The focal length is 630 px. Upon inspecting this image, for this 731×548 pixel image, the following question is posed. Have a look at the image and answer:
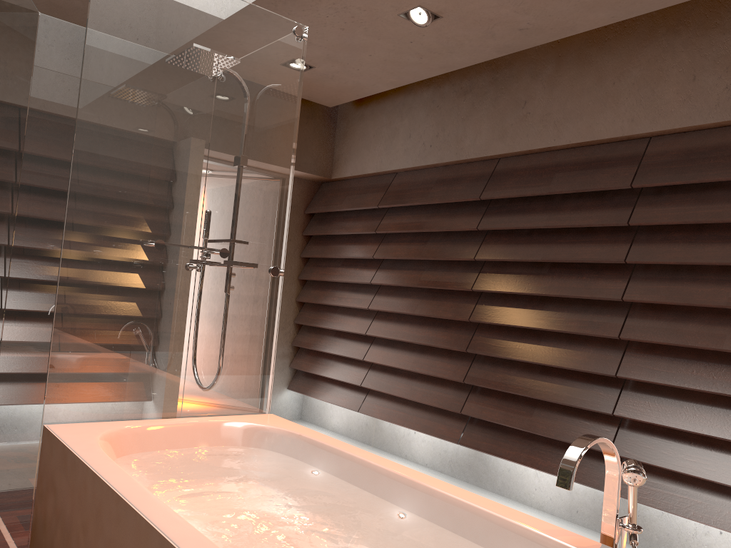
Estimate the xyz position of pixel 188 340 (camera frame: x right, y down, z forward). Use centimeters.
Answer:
(-70, 26, 249)

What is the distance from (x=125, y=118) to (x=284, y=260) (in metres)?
0.85

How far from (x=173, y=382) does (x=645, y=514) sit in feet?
7.72

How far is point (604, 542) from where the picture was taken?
155 centimetres

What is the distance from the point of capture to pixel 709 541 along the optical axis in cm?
289

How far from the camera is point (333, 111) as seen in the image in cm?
531

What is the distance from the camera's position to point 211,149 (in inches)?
99.4

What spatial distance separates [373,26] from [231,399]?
2.12 m

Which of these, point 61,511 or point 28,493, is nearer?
point 61,511

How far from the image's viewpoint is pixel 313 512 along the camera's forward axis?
179 centimetres

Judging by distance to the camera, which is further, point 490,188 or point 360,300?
point 360,300

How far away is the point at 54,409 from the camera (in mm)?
2189

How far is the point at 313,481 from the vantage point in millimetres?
2075

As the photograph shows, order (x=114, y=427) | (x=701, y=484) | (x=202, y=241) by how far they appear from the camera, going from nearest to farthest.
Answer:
(x=114, y=427) → (x=202, y=241) → (x=701, y=484)

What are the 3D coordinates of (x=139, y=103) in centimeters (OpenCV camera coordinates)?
(-84, -63, 234)

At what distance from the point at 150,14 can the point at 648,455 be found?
9.41ft

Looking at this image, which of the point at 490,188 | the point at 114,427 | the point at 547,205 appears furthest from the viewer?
the point at 490,188

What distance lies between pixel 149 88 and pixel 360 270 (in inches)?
106

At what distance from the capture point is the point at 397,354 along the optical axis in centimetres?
442

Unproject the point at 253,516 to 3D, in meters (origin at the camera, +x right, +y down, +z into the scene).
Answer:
(-0.30, 0.66, 1.71)

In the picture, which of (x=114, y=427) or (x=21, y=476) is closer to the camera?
(x=114, y=427)

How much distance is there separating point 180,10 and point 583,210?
222 cm

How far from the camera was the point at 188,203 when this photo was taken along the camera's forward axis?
2.47 metres
